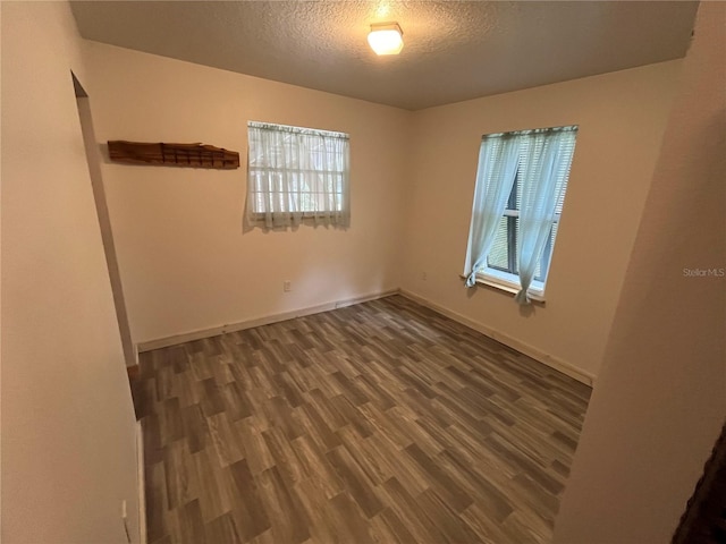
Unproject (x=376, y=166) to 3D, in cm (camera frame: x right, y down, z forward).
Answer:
(15, -124, 358)

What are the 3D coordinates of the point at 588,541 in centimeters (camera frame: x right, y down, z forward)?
(47, 56, 64)

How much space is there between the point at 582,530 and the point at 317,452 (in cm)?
139

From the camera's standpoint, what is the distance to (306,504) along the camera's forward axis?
146 cm

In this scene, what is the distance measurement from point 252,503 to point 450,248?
288 cm

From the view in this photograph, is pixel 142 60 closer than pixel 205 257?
Yes

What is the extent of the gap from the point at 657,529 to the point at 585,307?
7.63ft

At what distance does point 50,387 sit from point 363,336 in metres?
2.62

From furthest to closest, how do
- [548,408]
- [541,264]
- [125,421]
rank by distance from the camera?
[541,264], [548,408], [125,421]

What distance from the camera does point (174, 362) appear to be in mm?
2516

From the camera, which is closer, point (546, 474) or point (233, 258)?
point (546, 474)

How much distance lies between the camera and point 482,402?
2.19 metres

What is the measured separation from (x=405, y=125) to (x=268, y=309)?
268cm

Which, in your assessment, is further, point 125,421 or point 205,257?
point 205,257

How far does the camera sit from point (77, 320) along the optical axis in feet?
2.71

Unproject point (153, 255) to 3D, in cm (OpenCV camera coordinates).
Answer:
(-174, -14, 254)

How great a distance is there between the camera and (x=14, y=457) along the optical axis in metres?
0.40

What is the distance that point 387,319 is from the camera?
3.49 meters

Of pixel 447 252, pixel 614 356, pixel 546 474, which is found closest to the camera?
pixel 614 356

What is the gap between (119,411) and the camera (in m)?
1.28

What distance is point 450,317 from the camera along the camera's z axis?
3.56 m

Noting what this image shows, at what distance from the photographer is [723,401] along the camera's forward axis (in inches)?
16.2

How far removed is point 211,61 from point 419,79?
64.1 inches
